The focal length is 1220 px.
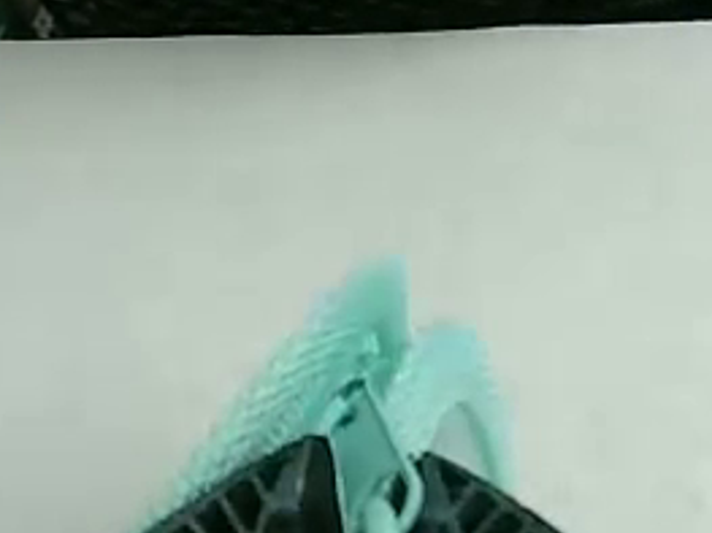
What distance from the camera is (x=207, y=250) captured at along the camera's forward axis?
0.350 m

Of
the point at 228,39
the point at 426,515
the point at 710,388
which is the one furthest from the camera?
the point at 228,39

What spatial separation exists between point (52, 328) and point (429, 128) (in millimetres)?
121

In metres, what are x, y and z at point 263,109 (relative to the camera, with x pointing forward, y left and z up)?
(0.372, 0.028, 0.047)

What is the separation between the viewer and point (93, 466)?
12.60 inches

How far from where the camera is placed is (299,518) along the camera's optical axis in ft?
0.403

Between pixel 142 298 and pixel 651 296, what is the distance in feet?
0.459

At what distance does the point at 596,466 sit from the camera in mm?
298

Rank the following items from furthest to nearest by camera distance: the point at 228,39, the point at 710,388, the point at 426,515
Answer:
the point at 228,39 → the point at 710,388 → the point at 426,515

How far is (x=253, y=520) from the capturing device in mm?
128

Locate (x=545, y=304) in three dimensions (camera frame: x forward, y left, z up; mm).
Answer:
(323, -51, -10)

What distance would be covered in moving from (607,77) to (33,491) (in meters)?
0.198

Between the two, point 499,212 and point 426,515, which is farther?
point 499,212

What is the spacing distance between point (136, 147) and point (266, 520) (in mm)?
264

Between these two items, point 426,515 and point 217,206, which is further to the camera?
point 217,206

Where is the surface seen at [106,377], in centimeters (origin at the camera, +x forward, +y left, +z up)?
(33.3, 6.7, -3.0)

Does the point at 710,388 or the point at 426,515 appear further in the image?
the point at 710,388

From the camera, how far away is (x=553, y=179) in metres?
0.343

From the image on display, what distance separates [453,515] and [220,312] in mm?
220

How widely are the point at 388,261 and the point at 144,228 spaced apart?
73mm

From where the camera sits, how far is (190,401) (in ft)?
1.066

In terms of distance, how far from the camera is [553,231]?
0.334 m

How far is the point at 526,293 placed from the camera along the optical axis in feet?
1.068
